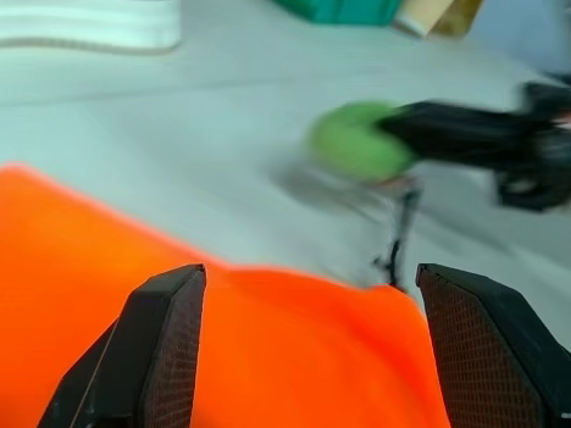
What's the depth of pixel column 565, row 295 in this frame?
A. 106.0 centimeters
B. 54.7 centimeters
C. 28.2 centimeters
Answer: C
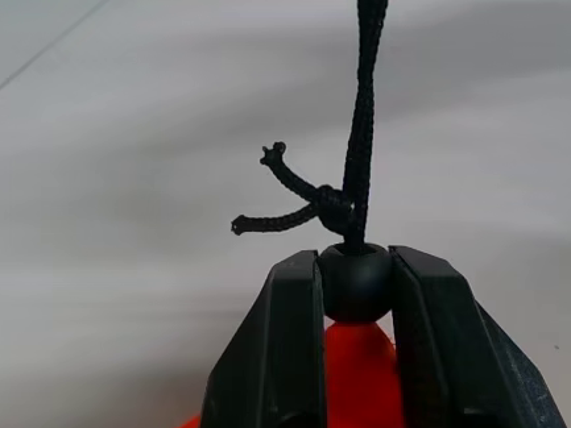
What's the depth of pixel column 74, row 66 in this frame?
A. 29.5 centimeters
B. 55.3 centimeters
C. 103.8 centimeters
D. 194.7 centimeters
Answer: A
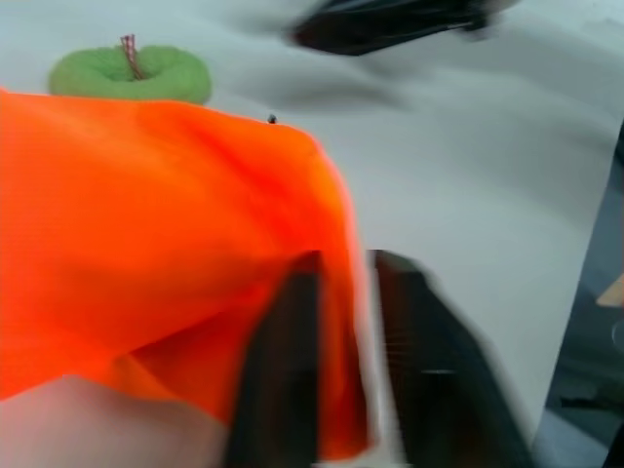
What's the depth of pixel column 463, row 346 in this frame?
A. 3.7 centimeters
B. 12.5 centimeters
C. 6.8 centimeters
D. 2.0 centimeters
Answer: C
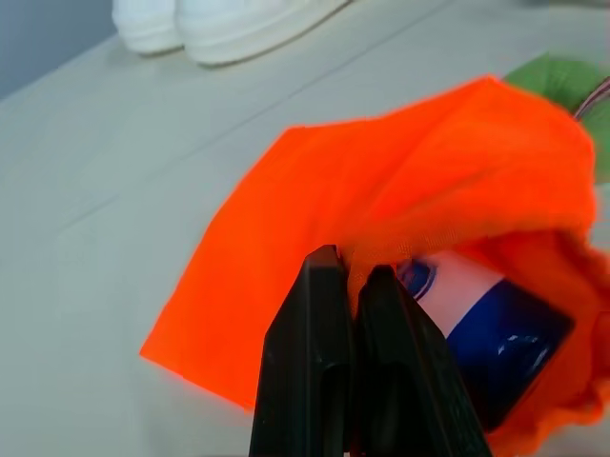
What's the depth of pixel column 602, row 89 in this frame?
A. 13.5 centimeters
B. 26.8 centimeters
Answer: A
